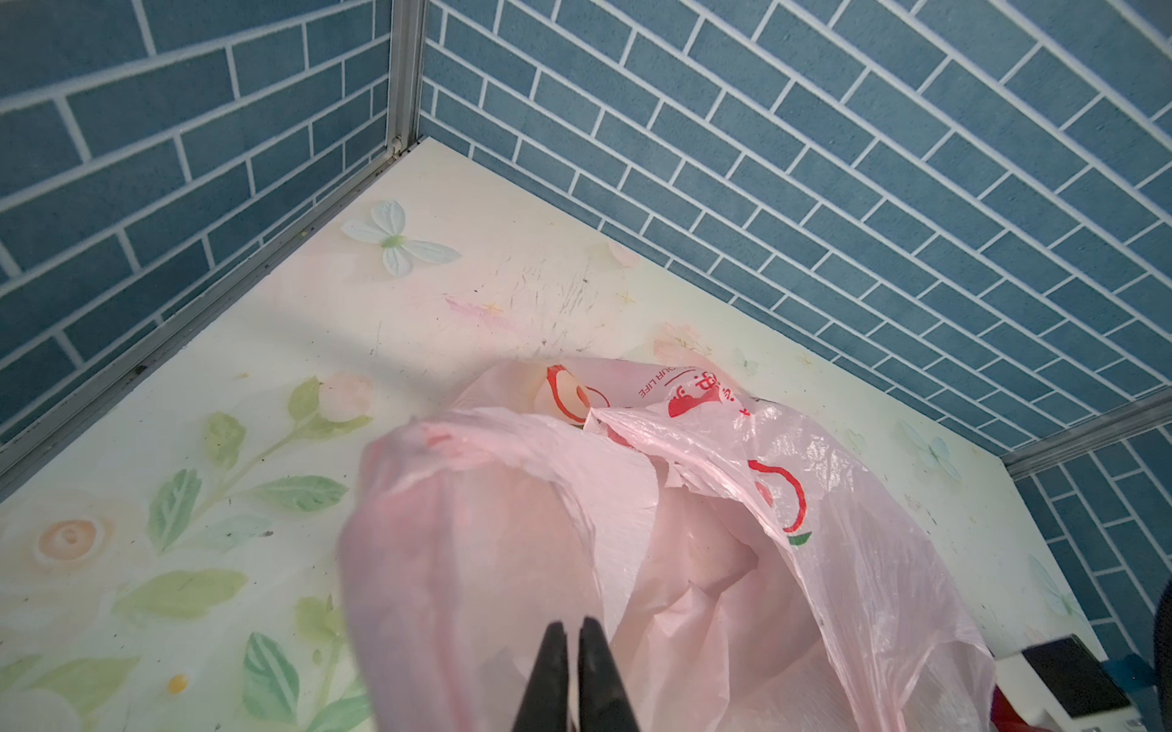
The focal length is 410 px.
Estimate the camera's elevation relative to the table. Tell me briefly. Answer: The lens's height over the table is 31.9cm.
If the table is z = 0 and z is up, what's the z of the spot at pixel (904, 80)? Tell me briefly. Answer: Measured up from the table, the spot at pixel (904, 80) is at 30.5cm.
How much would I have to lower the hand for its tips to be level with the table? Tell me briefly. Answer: The tool tip's height over the table is 22.1cm.
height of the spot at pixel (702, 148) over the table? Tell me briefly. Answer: The spot at pixel (702, 148) is 15.2cm above the table.
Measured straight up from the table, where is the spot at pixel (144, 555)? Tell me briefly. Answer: Relative to the table, the height of the spot at pixel (144, 555) is 0.0cm.
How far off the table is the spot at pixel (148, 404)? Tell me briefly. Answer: Measured up from the table, the spot at pixel (148, 404) is at 0.0cm.
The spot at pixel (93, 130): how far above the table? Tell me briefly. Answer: Measured up from the table, the spot at pixel (93, 130) is at 10.1cm.
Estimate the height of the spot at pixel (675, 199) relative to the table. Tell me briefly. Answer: Relative to the table, the height of the spot at pixel (675, 199) is 8.2cm.
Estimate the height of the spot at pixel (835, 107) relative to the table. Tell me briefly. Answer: Measured up from the table, the spot at pixel (835, 107) is at 25.6cm.
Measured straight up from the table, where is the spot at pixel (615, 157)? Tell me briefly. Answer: The spot at pixel (615, 157) is 8.8cm above the table.
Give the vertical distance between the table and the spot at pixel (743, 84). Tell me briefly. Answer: The spot at pixel (743, 84) is 22.8cm above the table.
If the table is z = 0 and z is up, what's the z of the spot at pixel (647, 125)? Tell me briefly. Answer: Relative to the table, the height of the spot at pixel (647, 125) is 14.1cm.
